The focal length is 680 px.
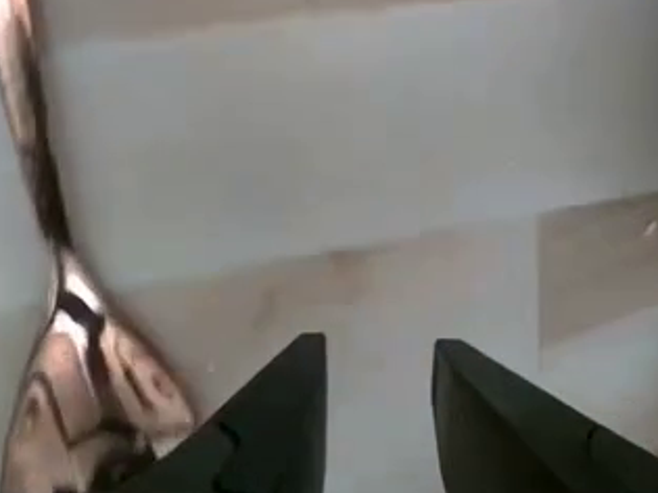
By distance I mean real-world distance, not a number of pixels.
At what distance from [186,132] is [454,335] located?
0.069 meters

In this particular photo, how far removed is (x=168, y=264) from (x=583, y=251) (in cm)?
8.6

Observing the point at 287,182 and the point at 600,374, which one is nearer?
the point at 287,182

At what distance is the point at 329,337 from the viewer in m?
0.138

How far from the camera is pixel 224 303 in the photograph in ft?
0.429

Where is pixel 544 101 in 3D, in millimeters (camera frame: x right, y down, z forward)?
(42, -28, 133)

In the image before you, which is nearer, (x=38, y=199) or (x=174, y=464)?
(x=174, y=464)

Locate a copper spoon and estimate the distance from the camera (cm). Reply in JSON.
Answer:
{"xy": [86, 360], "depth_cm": 12.6}

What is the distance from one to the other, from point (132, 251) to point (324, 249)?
36 mm

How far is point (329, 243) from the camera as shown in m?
0.132

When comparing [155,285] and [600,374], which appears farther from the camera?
[600,374]

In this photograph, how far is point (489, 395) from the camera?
0.266 ft

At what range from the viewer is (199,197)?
4.87 inches

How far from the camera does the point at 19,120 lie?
11.3cm

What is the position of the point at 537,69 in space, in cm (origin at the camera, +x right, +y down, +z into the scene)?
(4.0, -3.4, 13.1)

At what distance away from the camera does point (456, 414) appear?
89mm

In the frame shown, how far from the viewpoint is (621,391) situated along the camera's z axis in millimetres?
158
